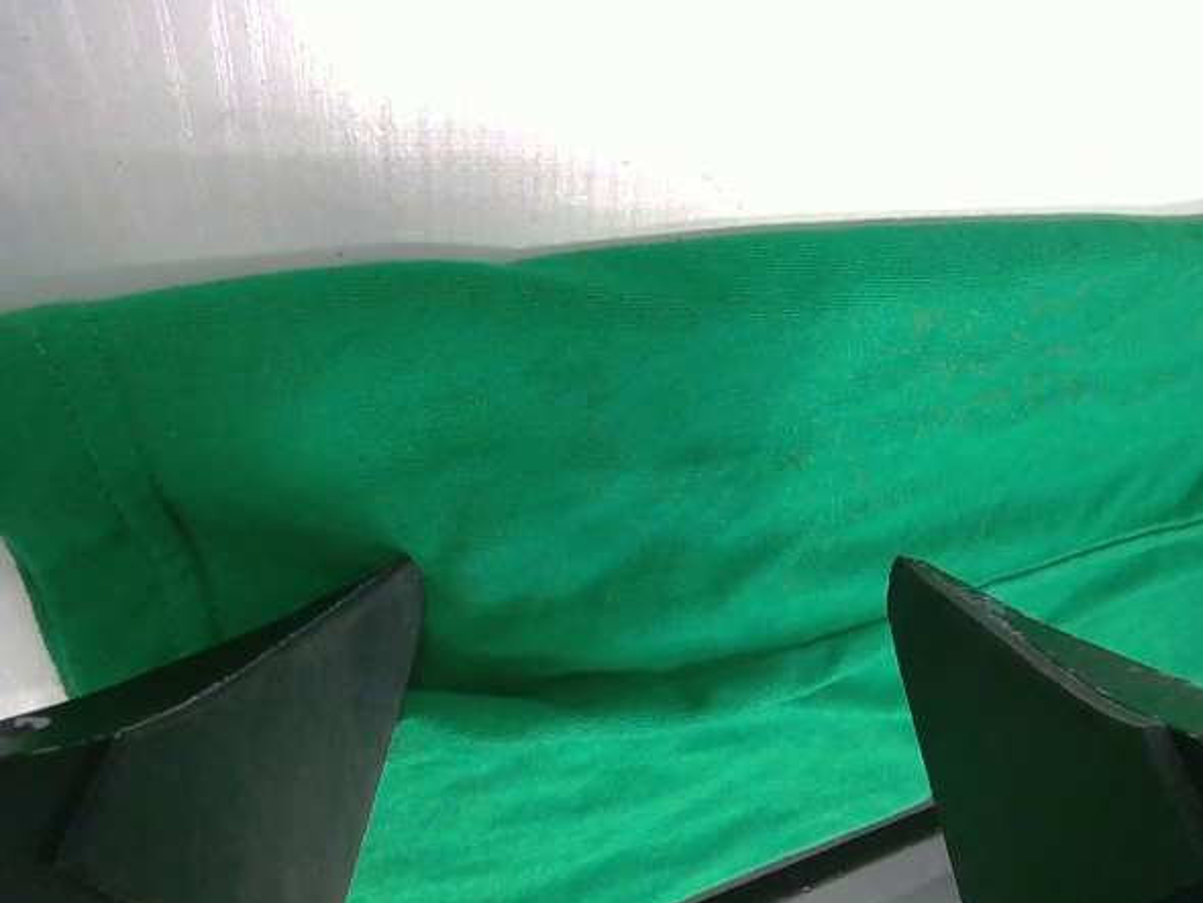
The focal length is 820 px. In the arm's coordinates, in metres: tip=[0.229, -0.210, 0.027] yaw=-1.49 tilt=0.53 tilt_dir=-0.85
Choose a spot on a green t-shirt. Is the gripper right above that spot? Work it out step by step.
Green t-shirt: pixel (655, 461)
Where the gripper would land: (589, 524)
Offset right in the image ≈ 0.014 m
Offset up in the image ≈ 0.011 m
Image right, in the arm's axes = (cos(yaw), sin(yaw)) = (cos(-1.49), sin(-1.49)) = (0.081, -0.997)
Image up, in the arm's axes = (-sin(yaw), cos(yaw)) = (0.997, 0.081)
Move = offset right * image right + offset up * image up = 0.014 * (0.081, -0.997) + 0.011 * (0.997, 0.081) = (0.012, -0.013) m
Goal = tip + move = (0.229, -0.210) + (0.012, -0.013) = (0.241, -0.223) m
Length of the move = sqrt(0.012^2 + (-0.013)^2) = 0.018 m
Lined up (within 0.02 m)? 0.018 < 0.02, so yes
